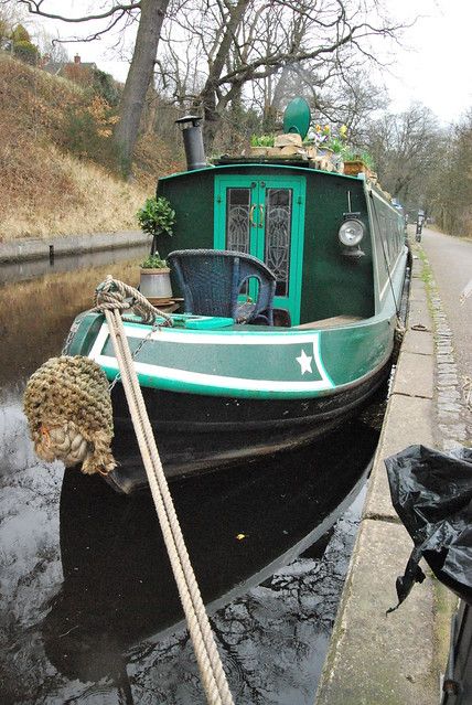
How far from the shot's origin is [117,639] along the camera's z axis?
2.86 meters

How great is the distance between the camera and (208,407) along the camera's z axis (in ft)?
12.2

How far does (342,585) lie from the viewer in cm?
333

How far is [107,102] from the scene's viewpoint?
86.6 ft

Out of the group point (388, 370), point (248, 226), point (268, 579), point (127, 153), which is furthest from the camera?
point (127, 153)

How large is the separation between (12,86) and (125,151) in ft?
17.3

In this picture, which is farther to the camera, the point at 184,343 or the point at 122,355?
the point at 184,343

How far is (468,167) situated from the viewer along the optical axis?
31469 mm

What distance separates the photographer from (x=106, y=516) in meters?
3.91

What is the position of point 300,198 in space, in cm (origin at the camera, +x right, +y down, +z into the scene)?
(60, -144, 538)

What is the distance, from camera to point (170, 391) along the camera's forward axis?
349cm

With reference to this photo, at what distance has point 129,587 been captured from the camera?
10.6 ft

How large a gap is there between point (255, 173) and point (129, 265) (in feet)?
36.3

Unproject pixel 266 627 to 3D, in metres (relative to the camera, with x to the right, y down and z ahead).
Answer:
(0.16, 1.41, 2.96)

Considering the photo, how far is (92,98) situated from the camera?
25.6 meters

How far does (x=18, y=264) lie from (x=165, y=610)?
13.7 metres

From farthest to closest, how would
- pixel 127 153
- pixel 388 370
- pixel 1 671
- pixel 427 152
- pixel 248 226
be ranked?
pixel 427 152 → pixel 127 153 → pixel 388 370 → pixel 248 226 → pixel 1 671

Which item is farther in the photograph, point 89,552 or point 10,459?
point 10,459

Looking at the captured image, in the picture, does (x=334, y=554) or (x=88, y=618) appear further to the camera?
(x=334, y=554)

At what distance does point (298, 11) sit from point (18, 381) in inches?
660

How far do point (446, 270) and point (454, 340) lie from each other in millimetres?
8609

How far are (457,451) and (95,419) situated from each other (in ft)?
6.36

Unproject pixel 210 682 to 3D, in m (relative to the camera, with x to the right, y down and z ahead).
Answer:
(-0.07, 0.84, 1.47)
